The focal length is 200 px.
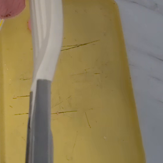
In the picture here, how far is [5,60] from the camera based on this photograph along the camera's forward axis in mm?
328

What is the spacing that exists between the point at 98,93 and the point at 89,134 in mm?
66

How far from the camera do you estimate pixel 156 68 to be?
414 mm

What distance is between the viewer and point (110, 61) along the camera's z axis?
1.272 feet

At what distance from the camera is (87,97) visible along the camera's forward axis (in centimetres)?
35.7

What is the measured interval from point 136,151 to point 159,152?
37mm

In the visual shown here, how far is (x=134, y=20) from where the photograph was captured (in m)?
0.43

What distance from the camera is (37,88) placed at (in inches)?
2.76

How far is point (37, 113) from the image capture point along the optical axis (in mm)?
68

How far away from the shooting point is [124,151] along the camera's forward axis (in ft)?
1.15

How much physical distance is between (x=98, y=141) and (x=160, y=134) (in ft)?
0.33

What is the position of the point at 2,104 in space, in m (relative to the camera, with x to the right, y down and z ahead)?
(-0.128, 0.036, 0.306)

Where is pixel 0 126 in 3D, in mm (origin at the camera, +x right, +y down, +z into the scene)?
(-126, 68, 295)

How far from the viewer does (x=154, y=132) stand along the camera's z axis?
0.38 metres

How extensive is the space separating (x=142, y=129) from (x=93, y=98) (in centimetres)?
8.9

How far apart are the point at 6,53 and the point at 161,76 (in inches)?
10.67

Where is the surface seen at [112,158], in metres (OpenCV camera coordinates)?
(0.043, 0.112, 0.342)
